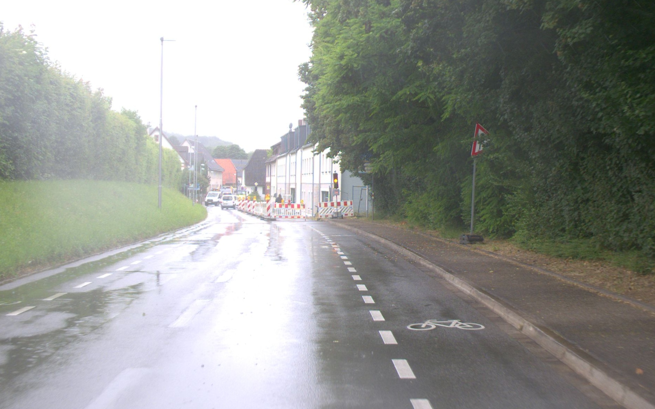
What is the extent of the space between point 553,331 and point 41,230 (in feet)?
51.2

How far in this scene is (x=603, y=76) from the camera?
14033mm

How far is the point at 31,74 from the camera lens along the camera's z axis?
33.7 metres

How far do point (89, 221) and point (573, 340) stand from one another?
871 inches

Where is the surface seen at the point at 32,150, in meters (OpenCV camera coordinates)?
(-8.59, -1.55, 34.89)

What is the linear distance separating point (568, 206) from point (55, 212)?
1239 cm

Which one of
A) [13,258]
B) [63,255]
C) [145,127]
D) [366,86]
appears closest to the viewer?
[13,258]

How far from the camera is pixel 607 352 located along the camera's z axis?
10.2 m

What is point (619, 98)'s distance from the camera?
47.4 feet

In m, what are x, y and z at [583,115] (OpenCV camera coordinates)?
(3.95, -1.36, 18.49)

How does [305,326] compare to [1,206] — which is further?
[1,206]

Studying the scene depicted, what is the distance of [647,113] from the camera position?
1390cm

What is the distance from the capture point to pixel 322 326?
12764 mm

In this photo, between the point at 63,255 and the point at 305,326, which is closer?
the point at 305,326

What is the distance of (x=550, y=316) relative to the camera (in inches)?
507

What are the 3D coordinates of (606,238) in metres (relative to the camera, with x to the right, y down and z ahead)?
(4.44, 0.53, 19.11)

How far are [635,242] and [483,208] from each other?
14.5 m

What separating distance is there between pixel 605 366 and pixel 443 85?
62.7 ft

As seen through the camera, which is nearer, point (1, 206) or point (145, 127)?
point (1, 206)

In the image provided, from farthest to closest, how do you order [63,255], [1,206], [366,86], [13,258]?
[366,86] → [1,206] → [63,255] → [13,258]

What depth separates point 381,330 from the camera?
41.4 feet

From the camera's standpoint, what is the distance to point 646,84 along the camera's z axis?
13949 mm

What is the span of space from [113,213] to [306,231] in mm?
39462
